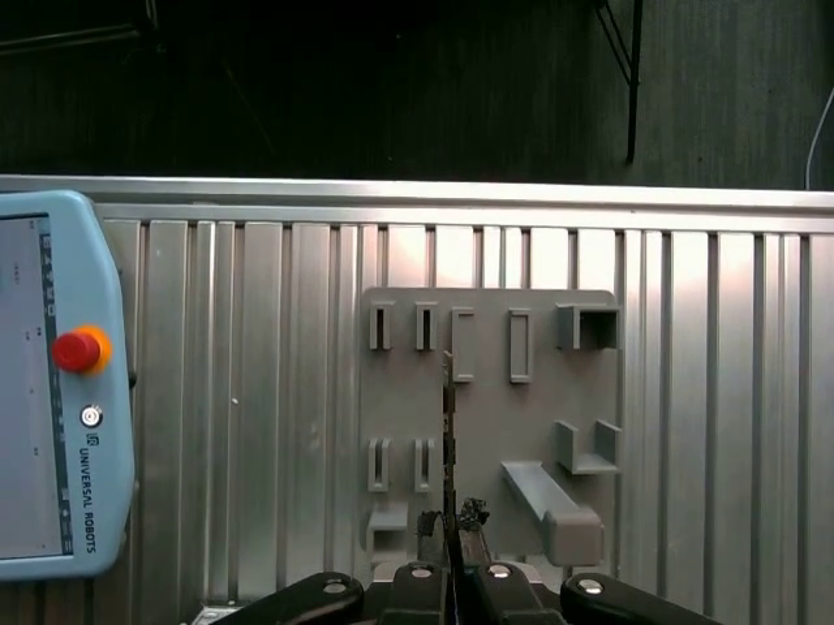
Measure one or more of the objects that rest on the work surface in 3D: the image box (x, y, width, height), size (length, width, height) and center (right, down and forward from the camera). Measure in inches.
- gray plastic fixture board: [360, 288, 260, 278], [8.4, 8.2, 5.7], [2.4, 3.4, 14.0] in

